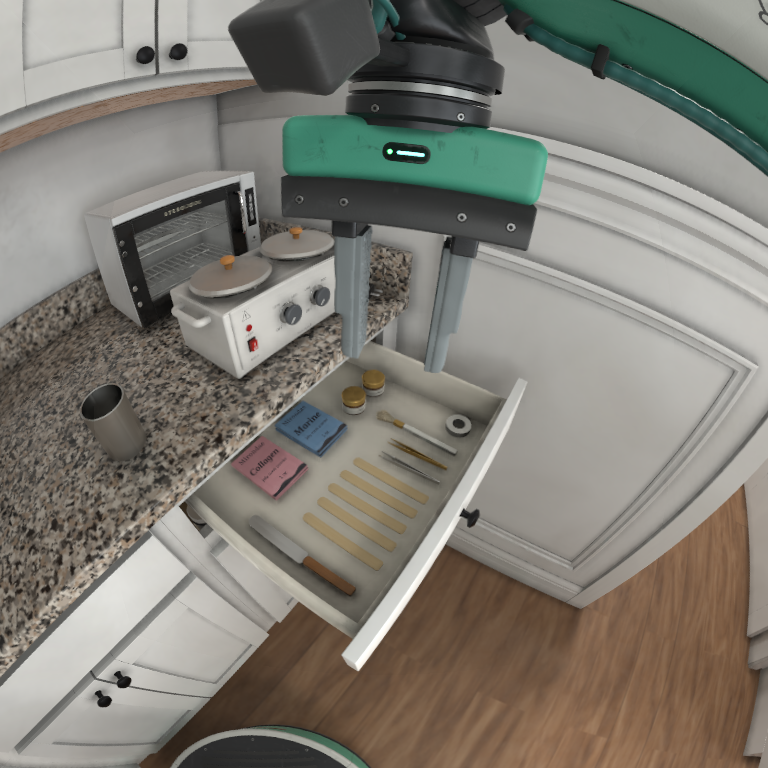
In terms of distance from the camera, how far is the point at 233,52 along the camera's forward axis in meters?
0.439

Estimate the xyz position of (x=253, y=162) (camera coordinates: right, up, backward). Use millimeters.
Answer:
(-333, 566, -789)

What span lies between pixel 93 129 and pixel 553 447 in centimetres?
128.8

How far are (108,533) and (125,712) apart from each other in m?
0.534

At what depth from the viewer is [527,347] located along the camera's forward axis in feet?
2.250

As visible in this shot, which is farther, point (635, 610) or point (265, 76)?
point (635, 610)

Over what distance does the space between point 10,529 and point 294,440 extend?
1.723ft

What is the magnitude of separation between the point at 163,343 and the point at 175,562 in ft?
1.320

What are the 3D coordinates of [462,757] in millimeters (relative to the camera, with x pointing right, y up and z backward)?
(237, -1128, -691)

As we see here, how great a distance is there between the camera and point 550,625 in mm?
1020

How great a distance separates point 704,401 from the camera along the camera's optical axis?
50.6 cm

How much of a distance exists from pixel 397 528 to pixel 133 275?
65.2 centimetres

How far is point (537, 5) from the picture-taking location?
0.066 m

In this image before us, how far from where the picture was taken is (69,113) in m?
0.320

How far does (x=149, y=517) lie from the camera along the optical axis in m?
0.377

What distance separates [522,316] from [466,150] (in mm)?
584

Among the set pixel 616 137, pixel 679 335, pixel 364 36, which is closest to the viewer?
pixel 364 36

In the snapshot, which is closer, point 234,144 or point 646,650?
point 234,144

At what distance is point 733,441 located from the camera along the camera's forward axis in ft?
1.620

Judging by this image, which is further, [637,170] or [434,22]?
[637,170]

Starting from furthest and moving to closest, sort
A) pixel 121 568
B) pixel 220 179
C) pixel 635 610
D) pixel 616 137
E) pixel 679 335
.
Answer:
1. pixel 635 610
2. pixel 220 179
3. pixel 679 335
4. pixel 616 137
5. pixel 121 568

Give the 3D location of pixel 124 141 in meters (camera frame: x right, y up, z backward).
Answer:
(-0.610, 0.570, -0.585)

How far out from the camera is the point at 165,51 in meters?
0.343
